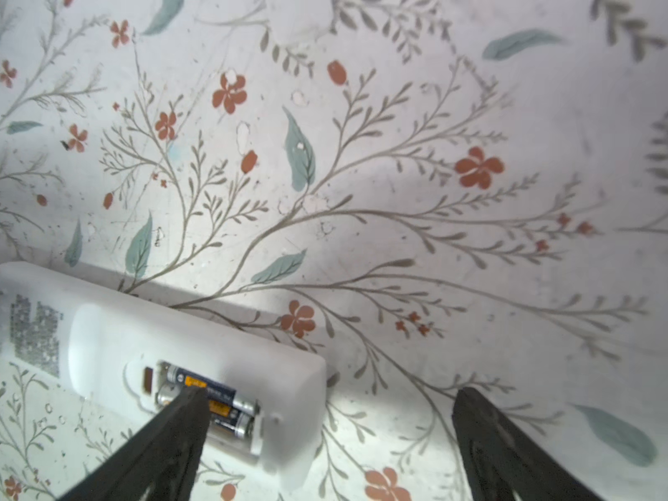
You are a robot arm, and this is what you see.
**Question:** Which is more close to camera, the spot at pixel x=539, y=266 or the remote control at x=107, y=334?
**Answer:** The spot at pixel x=539, y=266 is in front.

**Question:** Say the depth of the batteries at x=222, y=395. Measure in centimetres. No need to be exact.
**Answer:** It's about 11 centimetres away.

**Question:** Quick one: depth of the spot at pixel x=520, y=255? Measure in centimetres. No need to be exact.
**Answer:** Roughly 10 centimetres from the viewpoint.

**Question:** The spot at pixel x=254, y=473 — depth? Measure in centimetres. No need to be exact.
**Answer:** 10 centimetres from the camera.

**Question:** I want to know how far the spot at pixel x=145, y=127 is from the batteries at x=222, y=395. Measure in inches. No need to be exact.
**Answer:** It comes to 5 inches.

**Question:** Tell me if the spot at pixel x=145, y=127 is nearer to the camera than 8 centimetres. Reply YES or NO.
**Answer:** NO

